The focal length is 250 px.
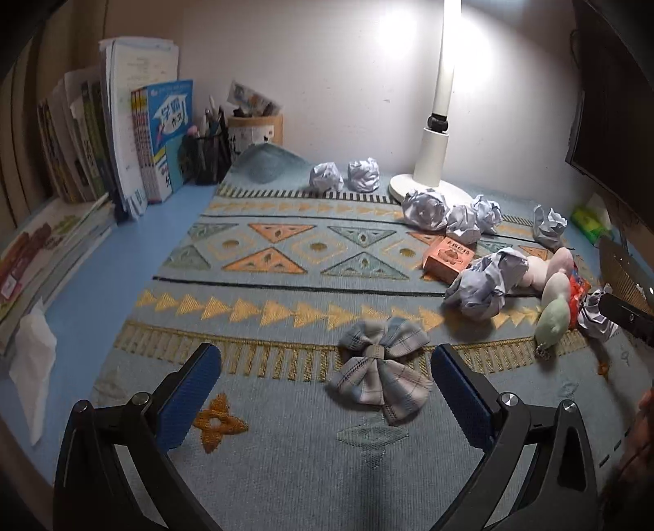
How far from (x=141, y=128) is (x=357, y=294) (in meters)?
0.393

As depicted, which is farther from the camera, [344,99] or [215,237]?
[344,99]

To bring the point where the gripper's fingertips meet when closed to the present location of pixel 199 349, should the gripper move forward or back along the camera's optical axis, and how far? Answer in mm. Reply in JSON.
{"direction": "back", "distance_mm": 38}

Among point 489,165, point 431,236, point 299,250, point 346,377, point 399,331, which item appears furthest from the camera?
point 489,165

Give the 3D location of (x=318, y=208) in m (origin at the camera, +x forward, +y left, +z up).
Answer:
(0.340, 0.008, 0.089)

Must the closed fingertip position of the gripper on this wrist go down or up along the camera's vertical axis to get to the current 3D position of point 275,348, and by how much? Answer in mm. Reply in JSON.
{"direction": "down", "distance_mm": 21}

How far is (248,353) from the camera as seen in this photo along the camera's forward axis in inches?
6.70

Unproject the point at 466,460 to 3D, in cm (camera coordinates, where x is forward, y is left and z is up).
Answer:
(10.9, -9.3, -12.3)

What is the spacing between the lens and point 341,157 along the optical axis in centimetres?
44.4

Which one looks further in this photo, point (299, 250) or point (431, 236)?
point (431, 236)

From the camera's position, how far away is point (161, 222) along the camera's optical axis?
308 millimetres

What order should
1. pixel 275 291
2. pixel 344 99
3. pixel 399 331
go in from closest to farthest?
pixel 399 331, pixel 275 291, pixel 344 99

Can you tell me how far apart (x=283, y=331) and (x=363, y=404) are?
0.081 m

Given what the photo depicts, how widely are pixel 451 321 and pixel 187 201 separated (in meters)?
0.404

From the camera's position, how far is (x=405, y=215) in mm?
309

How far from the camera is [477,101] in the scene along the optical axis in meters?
0.336

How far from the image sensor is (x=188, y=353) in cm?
16.4

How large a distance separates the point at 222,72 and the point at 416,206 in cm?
42.3

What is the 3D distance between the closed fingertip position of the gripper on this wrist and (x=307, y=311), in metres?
0.075

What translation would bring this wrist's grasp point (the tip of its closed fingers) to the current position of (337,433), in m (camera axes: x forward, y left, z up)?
(0.000, -0.008, -0.063)

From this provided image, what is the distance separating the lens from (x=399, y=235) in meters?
0.297

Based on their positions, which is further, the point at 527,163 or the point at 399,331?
the point at 527,163

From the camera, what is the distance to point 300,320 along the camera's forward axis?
19.8 cm

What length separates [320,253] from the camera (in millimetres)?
264

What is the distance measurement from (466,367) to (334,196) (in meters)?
0.331

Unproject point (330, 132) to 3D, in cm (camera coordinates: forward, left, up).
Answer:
(41.3, -1.2, 25.8)

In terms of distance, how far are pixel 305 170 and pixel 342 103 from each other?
0.146 metres
